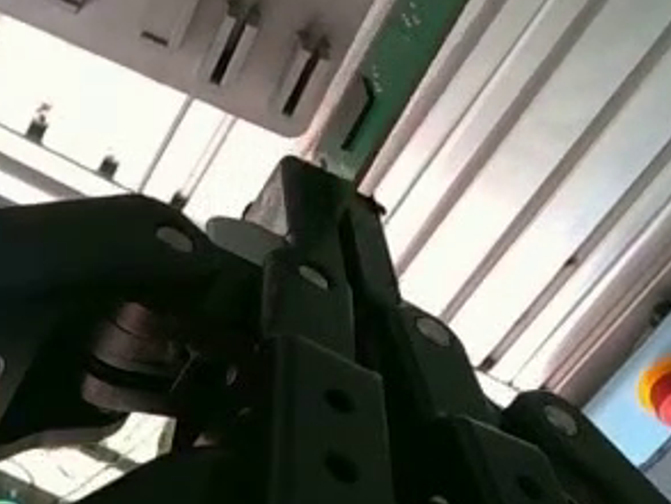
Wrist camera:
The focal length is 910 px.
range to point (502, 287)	0.501 metres
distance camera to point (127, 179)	0.459 metres
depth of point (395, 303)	0.137 metres
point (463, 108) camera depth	0.451 metres
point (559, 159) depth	0.466 metres
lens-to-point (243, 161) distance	0.458 metres
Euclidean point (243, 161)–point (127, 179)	0.061 metres
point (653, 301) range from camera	0.508 metres
